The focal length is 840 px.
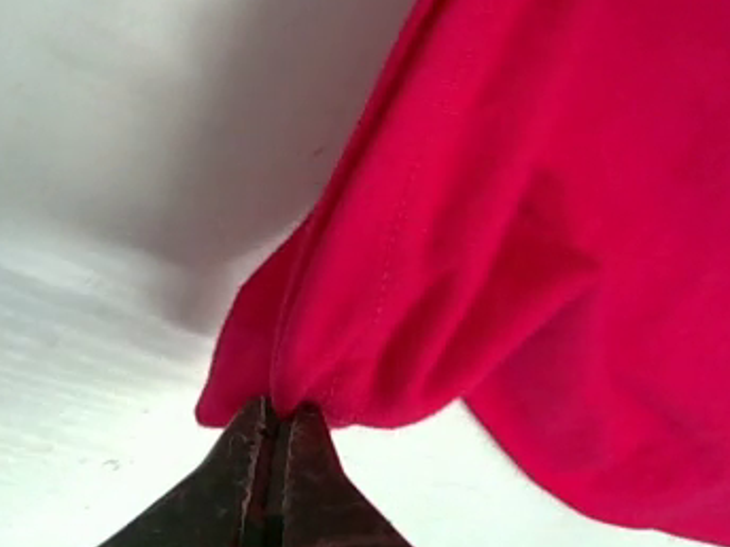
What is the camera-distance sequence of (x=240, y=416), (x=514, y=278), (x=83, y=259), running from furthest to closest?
(x=514, y=278) → (x=83, y=259) → (x=240, y=416)

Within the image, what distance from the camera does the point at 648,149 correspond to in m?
0.184

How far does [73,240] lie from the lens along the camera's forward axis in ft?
0.497

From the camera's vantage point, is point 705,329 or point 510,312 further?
point 705,329

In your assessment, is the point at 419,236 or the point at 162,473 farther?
the point at 162,473

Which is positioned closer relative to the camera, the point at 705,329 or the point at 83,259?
the point at 83,259

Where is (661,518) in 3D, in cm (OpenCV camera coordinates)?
(10.4, 8.7, 29.4)

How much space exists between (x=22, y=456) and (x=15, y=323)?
0.041 metres

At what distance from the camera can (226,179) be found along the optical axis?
15.4 centimetres

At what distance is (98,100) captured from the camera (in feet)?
0.447

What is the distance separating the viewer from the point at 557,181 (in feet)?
0.587

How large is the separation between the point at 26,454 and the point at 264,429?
86 millimetres

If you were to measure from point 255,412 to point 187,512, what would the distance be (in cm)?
4.3

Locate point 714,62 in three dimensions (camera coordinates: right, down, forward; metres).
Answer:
(0.070, -0.042, 0.173)

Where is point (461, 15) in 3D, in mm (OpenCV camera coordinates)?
(15, -41, 139)

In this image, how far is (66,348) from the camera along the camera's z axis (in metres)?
0.167

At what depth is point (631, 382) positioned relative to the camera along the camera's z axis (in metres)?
0.234

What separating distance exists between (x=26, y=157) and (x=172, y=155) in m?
0.025

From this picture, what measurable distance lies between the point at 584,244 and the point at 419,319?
45 millimetres

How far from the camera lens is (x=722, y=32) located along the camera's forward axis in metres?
0.169

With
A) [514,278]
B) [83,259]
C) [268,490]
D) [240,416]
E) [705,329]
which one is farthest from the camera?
[705,329]

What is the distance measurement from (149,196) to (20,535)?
0.105 m

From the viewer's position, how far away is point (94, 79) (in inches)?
5.26
